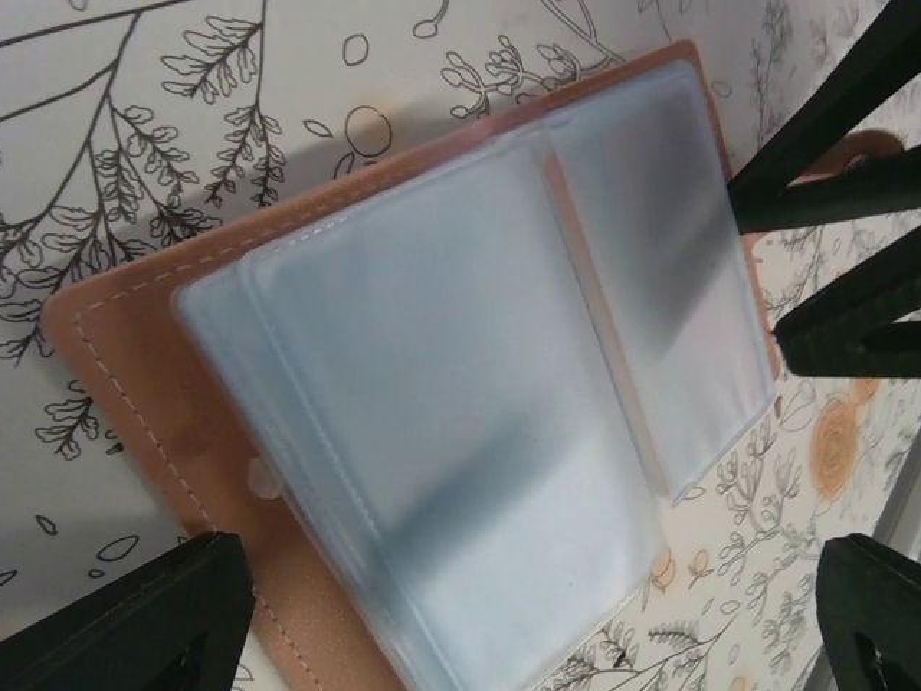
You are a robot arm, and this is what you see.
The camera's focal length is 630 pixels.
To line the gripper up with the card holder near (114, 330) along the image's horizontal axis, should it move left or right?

left

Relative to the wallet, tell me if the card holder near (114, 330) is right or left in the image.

left

